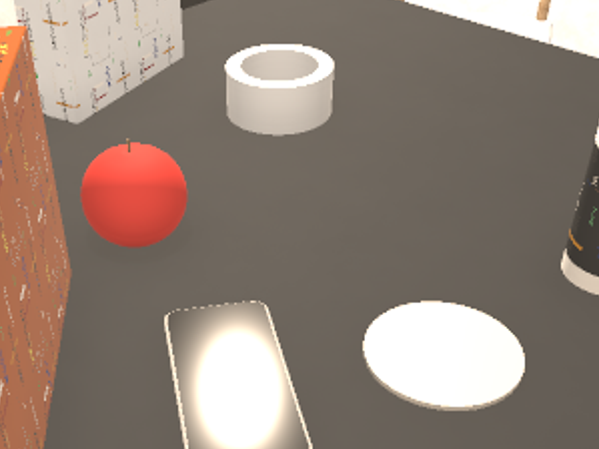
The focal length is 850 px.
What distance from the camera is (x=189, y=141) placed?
820 millimetres

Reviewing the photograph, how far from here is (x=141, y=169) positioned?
63.0 cm

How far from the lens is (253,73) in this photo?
88.2 centimetres

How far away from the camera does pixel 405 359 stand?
563mm

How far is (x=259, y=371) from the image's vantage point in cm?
54.3

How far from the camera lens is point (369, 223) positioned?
0.706 meters

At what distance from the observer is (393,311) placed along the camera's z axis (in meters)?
0.605

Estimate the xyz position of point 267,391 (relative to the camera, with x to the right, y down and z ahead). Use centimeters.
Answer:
(-2.0, 10.5, 52.8)

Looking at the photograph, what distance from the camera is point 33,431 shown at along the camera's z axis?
1.529ft

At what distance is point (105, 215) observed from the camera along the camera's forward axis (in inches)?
24.73
